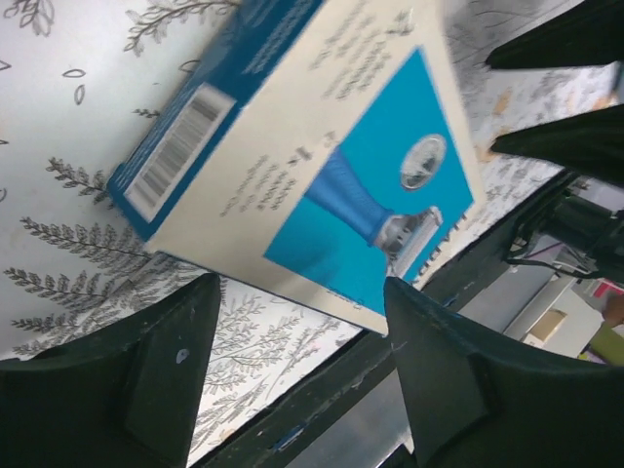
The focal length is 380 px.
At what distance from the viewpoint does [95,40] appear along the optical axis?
9.9 cm

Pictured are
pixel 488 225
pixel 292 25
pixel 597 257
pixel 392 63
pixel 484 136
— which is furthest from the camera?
pixel 597 257

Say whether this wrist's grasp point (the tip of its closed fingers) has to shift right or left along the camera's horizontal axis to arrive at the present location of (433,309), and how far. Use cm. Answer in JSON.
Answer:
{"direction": "right", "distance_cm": 3.8}

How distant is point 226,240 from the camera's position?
4.52 inches

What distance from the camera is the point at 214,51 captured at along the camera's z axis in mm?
114

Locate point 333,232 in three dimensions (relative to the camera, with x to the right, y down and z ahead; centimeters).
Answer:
(1.2, -0.2, 15.3)

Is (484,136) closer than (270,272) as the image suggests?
No

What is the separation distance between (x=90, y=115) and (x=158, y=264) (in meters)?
0.062

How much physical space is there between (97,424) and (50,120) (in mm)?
81

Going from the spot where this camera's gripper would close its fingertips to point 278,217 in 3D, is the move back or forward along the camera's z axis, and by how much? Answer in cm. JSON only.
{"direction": "back", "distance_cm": 2.2}

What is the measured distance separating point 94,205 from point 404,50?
11.3 cm

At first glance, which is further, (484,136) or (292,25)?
(484,136)

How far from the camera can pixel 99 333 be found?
0.088 meters

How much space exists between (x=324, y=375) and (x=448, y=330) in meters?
0.257

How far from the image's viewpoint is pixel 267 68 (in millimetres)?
99

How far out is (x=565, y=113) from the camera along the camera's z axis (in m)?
0.362

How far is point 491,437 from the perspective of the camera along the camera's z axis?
0.224 feet

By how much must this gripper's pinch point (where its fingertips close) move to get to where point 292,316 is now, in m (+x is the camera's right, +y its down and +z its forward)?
(-0.006, 0.030, 0.086)

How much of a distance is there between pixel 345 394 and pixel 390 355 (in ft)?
0.209

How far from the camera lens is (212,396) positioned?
0.225 m

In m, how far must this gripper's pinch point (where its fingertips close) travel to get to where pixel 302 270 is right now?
0.005

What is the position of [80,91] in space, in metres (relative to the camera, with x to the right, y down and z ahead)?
(-0.061, -0.040, 0.103)

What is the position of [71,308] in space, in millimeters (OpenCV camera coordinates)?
(-83, 25, 136)

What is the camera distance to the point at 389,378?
1.488 feet

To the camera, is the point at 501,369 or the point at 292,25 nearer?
the point at 501,369

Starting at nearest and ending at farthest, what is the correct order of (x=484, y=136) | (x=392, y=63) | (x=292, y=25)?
(x=292, y=25)
(x=392, y=63)
(x=484, y=136)

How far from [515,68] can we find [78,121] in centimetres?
21.4
